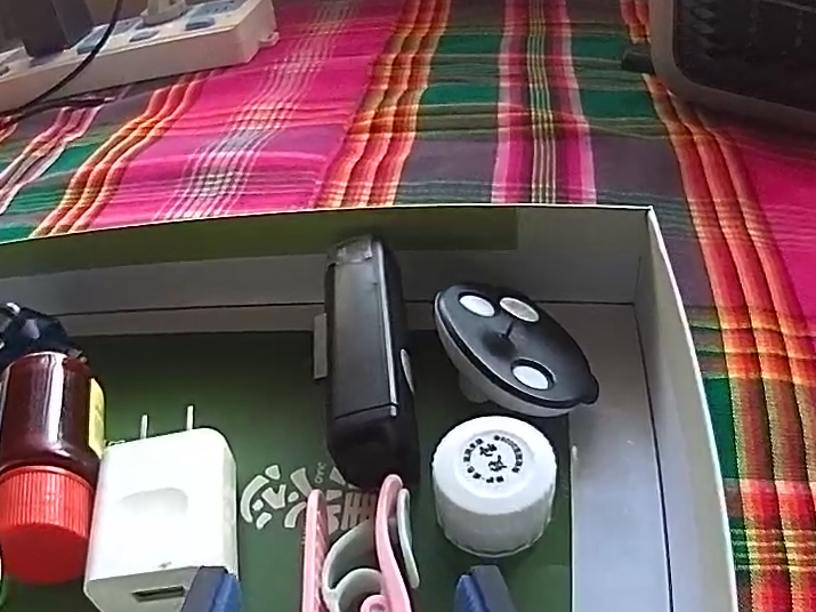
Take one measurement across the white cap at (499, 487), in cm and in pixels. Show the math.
Real span: about 2.6 cm
Edge pixels: (431, 487), (556, 487)
Span in the image = 556 - 431 = 125 px
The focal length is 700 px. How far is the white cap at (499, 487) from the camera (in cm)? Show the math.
Depth = focal length * real span / span in the image = 700 * 2.6 / 125 = 14.6 cm
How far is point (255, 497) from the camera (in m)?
0.175
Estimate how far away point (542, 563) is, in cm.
15.1
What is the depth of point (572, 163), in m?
0.258
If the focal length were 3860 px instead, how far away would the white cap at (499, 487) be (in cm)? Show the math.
Depth = focal length * real span / span in the image = 3860 * 2.6 / 125 = 80.3 cm
